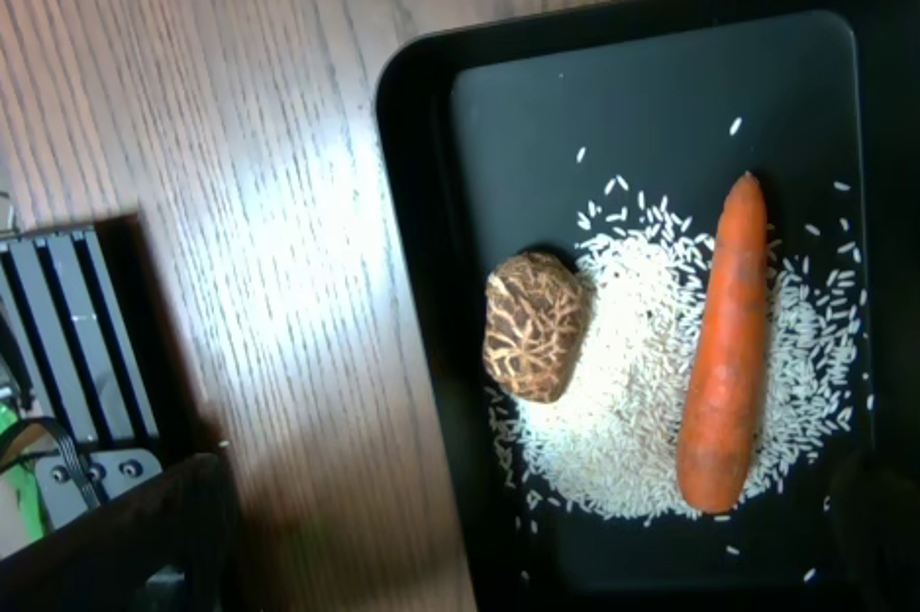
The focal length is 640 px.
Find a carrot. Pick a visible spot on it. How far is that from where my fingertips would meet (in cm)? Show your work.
Where the fingertips would meet: at (528, 486), depth ≈ 9.5 cm
Carrot: at (728, 375), depth ≈ 24.7 cm
Forward = object depth - fingertip depth = 24.7 - 9.5 = 15.2 cm
Right of the fingertips ≈ 7.6 cm
Down from the fingertips ≈ 1.1 cm
Straight-line distance = √(forward² + right² + down²) = √(15.2² + 7.6² + 1.1²) = 17.0 cm
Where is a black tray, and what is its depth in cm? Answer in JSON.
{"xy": [793, 51], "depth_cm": 23.7}
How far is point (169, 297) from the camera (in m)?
0.305
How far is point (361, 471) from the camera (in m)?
0.315
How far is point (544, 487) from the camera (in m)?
0.297
